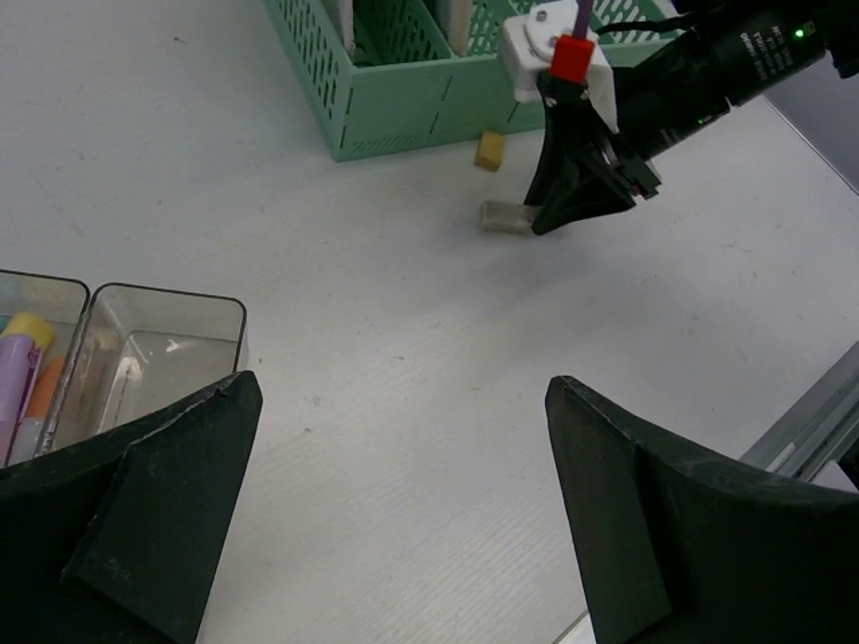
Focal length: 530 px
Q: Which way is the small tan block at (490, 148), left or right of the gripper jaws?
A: Easy: right.
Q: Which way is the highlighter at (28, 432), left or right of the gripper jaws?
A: Easy: left.
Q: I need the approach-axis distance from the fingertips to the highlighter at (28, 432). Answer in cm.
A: 4.4 cm.
